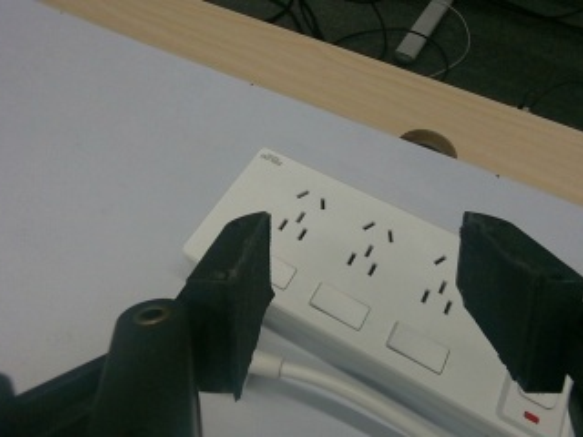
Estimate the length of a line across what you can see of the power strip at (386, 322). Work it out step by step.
Physical size ≈ 9.3 cm
Opposite edges: (356, 375), (440, 230)
Size in the image = √((440 - 356)² + (375 - 230)²) = 168 px
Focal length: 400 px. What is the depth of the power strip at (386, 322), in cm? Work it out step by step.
Distance = focal length × physical size / size in the image = 400 × 9.3 / 168 = 22.1 cm
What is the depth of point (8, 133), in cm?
28.7
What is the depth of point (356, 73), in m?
0.36
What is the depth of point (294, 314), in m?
0.20
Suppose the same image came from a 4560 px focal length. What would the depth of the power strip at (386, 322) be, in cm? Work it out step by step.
Distance = focal length × physical size / size in the image = 4560 × 9.3 / 168 = 252.4 cm
